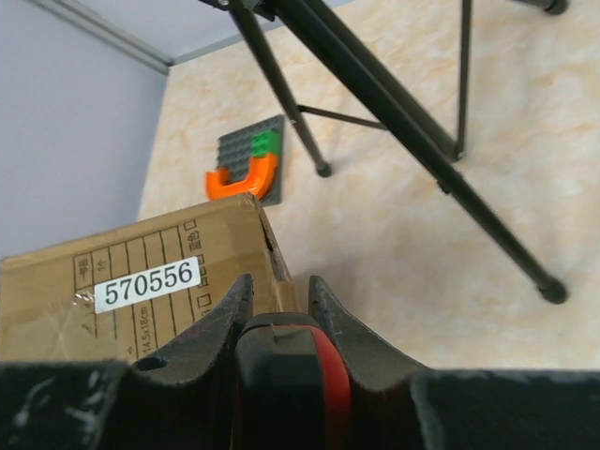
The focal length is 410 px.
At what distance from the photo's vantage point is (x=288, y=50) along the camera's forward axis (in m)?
0.60

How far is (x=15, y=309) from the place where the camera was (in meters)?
0.23

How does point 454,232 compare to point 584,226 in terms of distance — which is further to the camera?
point 454,232

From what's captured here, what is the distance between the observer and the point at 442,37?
44.1 cm

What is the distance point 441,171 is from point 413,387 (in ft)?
0.73

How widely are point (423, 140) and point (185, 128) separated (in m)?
0.58

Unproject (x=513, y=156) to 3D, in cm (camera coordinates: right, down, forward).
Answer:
(19.4, -6.3, 37.0)

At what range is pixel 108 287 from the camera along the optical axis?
22.9 centimetres

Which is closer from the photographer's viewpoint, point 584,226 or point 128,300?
point 128,300

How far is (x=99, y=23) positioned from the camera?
2.393ft

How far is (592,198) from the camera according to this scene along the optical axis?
0.33m

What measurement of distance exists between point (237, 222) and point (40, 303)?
0.12 m

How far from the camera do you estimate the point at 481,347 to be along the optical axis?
353mm

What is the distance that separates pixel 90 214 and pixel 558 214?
2.424 feet

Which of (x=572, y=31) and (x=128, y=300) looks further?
(x=572, y=31)

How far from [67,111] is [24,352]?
62.7cm

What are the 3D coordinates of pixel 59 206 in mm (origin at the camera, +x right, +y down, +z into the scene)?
(-429, -33, 713)

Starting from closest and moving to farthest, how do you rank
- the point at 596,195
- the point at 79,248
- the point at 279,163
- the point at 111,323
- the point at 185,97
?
the point at 111,323
the point at 79,248
the point at 596,195
the point at 279,163
the point at 185,97

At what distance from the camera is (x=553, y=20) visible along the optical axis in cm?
37.3

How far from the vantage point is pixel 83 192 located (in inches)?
29.27

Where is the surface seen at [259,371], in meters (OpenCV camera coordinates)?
(-0.007, 0.025, 0.070)

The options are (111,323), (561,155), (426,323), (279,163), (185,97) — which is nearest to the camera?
(111,323)

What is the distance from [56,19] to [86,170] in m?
0.26
